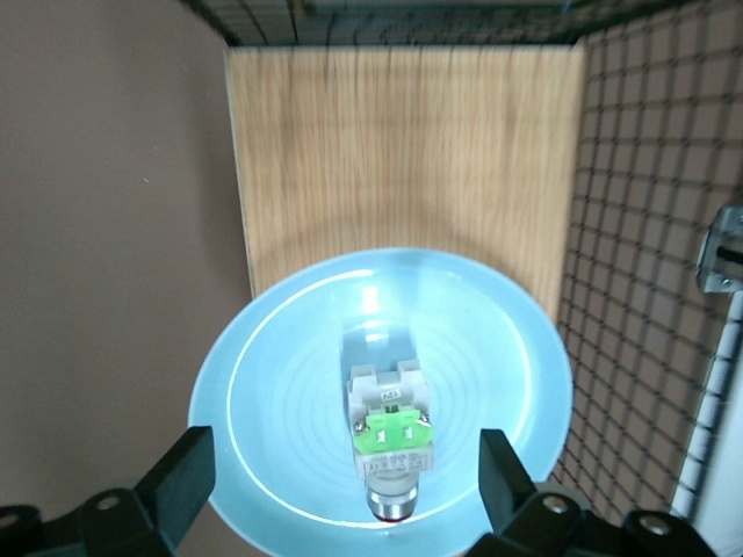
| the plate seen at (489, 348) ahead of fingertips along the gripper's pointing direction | 2.3 inches |
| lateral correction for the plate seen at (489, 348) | right: 2.6 inches |
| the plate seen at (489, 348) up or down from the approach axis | up |
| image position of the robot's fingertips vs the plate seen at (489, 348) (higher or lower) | lower |
